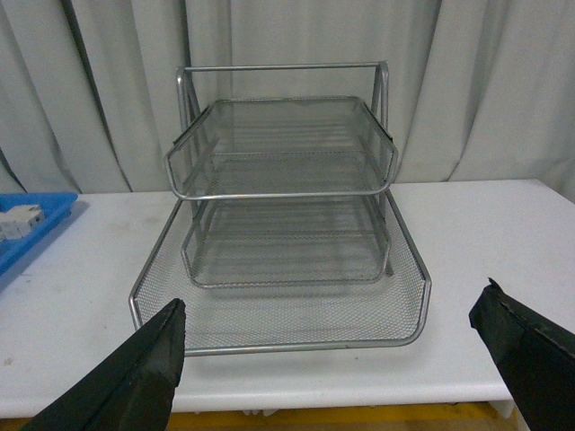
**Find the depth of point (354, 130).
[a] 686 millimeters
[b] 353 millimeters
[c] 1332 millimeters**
a

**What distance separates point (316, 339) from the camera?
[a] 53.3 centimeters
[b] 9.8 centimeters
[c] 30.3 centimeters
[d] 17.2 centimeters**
c

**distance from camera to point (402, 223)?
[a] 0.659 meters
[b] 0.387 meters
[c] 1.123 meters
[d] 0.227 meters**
b

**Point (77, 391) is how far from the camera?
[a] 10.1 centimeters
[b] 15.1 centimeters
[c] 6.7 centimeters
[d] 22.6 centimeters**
c

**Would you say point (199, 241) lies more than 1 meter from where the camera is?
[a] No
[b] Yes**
a

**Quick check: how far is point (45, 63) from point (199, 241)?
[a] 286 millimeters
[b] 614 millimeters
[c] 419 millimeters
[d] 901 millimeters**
c

